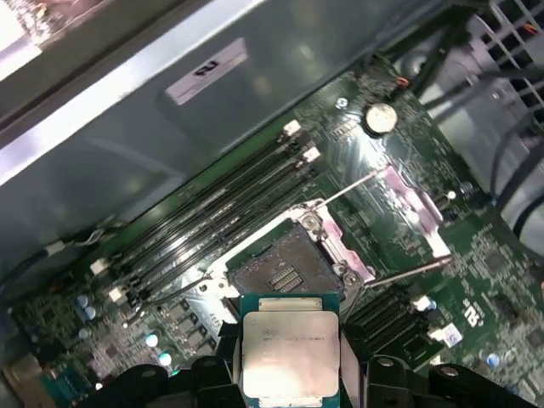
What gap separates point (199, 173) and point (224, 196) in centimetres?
2.4

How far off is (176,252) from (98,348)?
0.084 metres

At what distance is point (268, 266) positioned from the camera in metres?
0.220

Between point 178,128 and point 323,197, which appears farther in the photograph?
point 323,197

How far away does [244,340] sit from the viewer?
0.487 ft

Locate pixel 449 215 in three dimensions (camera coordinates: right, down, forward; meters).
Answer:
(0.118, 0.004, 0.220)

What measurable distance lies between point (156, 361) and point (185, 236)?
86 mm

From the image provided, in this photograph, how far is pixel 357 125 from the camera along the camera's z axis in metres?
0.225

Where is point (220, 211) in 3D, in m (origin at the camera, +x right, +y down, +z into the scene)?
(-0.033, 0.002, 0.223)

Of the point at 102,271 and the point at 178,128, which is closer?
the point at 178,128

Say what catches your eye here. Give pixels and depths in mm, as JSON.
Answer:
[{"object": "open socket", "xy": [280, 269], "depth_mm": 220}]

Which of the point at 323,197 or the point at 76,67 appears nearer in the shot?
the point at 76,67

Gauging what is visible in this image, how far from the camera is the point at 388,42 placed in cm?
23.1

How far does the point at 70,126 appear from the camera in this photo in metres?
0.075

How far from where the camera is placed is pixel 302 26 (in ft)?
0.417

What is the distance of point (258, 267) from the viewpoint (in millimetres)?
220

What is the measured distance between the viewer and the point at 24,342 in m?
0.214

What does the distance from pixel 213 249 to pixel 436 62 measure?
7.91 inches
